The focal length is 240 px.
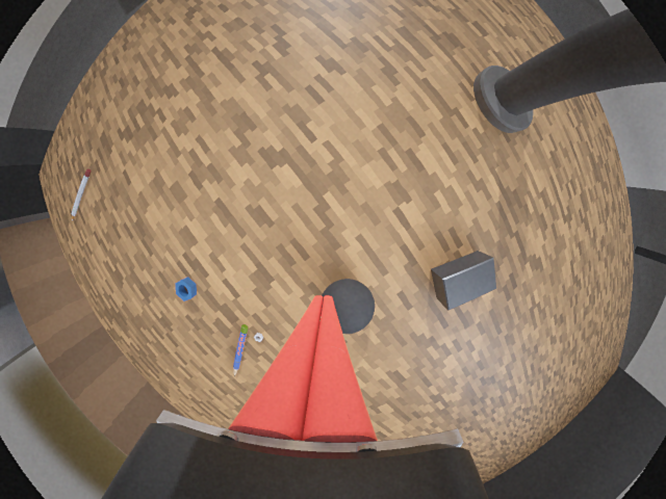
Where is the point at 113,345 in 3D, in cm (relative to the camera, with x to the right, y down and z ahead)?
(-59.9, 26.3, 41.2)

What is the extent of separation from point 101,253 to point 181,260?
19.3cm

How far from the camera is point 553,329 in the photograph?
0.916ft

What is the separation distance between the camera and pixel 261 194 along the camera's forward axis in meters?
0.241

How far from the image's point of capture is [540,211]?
0.777 feet

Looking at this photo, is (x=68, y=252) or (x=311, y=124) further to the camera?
(x=68, y=252)

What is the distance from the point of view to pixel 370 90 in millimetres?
214

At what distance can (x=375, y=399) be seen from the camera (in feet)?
0.994

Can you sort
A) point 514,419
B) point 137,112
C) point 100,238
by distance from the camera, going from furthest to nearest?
point 514,419
point 100,238
point 137,112

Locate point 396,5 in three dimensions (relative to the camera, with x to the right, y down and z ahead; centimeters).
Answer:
(8.3, -31.5, 18.1)

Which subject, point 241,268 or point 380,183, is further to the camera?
point 241,268

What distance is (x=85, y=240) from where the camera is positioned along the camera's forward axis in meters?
0.256

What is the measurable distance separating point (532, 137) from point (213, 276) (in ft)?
1.494

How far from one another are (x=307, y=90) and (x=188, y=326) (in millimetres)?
338

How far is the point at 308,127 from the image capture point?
225 millimetres

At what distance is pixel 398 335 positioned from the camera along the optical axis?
0.276m

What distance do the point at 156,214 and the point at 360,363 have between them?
1.087ft
